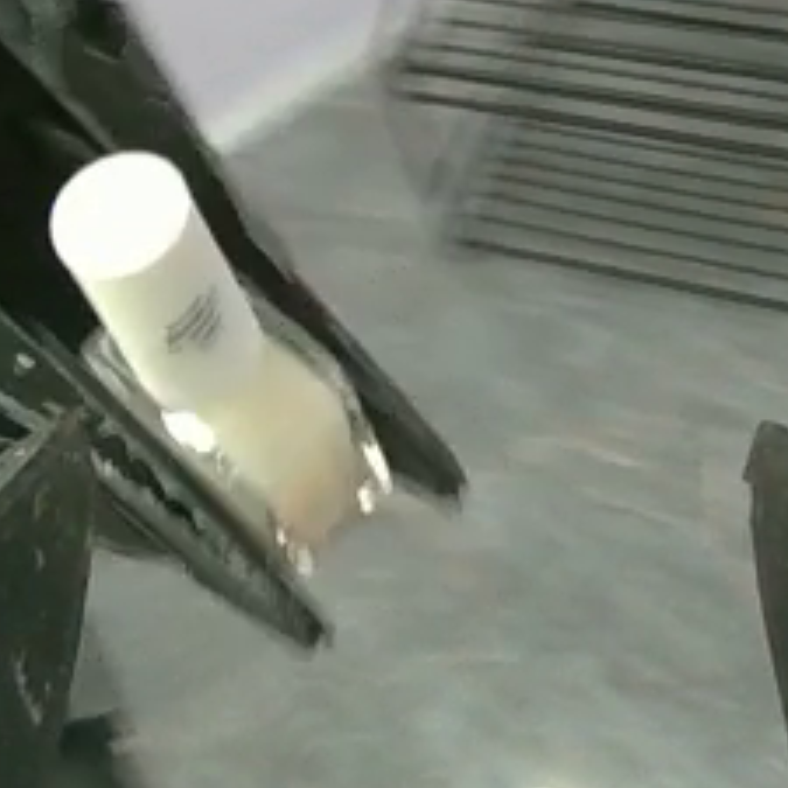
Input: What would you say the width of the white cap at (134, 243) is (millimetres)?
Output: 14 millimetres
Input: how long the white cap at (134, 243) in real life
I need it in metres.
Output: 0.032 metres
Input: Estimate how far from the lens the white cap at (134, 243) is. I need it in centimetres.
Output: 14.4 centimetres
